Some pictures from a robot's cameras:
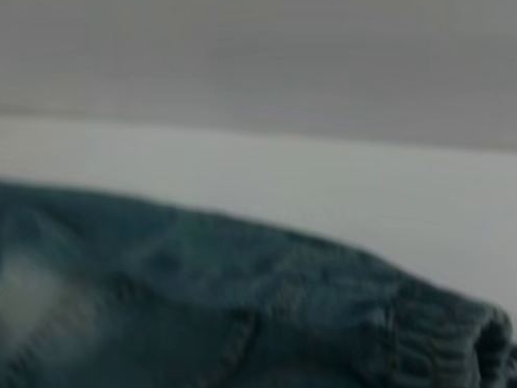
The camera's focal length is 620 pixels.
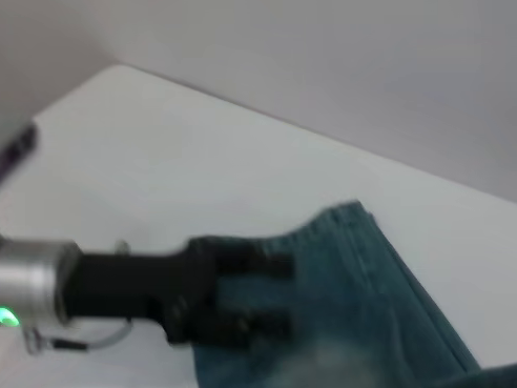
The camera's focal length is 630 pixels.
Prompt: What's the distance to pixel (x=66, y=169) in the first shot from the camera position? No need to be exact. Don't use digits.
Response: fifty-four centimetres

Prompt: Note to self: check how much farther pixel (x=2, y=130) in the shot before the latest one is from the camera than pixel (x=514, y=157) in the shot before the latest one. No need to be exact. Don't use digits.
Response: twenty-four centimetres

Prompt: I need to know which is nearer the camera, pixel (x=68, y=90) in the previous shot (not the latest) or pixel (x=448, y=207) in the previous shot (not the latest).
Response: pixel (x=448, y=207) in the previous shot (not the latest)

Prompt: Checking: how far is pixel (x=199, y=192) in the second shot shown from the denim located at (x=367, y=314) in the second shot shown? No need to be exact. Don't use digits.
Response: twenty-six centimetres

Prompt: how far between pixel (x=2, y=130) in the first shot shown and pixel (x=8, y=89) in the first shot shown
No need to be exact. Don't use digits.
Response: four centimetres

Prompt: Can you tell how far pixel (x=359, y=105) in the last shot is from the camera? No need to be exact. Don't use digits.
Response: sixty-one centimetres

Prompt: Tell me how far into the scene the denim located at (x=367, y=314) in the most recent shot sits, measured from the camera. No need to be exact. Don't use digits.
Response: fifty centimetres

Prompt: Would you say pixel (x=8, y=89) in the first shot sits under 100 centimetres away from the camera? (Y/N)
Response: Y

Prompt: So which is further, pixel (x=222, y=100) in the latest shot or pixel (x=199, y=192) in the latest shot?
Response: pixel (x=222, y=100) in the latest shot

